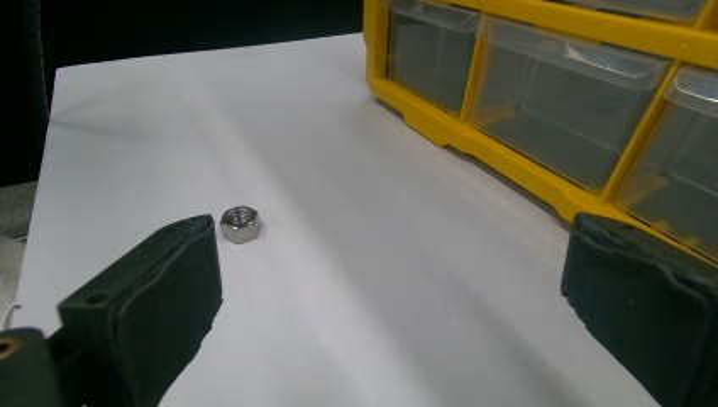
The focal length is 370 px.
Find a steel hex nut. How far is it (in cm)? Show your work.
Pixel: (241, 217)
Edge pixels: (239, 207), (239, 243)
Span in pixels = 243 - 207 = 36 px
Actual span ≈ 2.3 cm
Depth = focal length · actual span / span in pixels = 370 · 2.3 / 36 = 23.6 cm
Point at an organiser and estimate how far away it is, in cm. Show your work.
Pixel: (566, 89)
Edge pixels: (546, 166), (577, 39)
Span in pixels = √((577 - 546)² + (166 - 39)²) = 131 px
Actual span ≈ 8.0 cm
Depth = focal length · actual span / span in pixels = 370 · 8.0 / 131 = 22.6 cm
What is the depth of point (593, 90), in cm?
20.6
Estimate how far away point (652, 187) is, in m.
0.194
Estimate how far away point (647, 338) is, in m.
0.068
